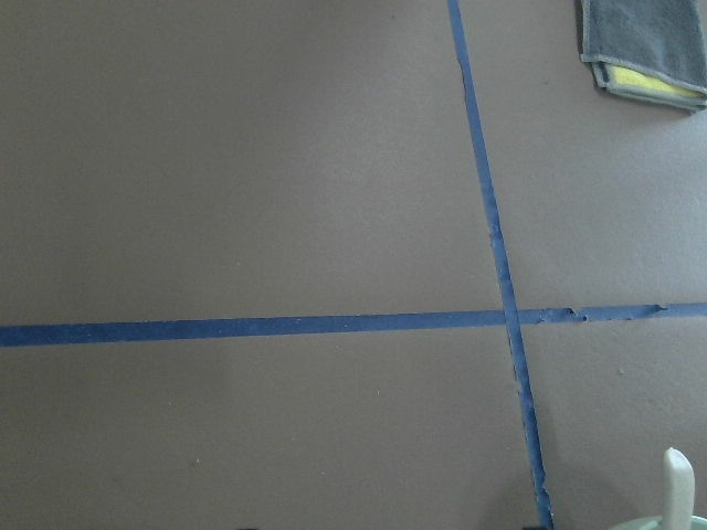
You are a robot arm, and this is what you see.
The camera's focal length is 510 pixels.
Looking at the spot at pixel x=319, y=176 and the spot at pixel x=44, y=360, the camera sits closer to the spot at pixel x=44, y=360.
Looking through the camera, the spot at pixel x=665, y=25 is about 462mm away.
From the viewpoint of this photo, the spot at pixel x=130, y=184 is 281mm away.
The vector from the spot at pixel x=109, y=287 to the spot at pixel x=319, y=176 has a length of 136mm.
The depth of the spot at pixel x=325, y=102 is 336mm.
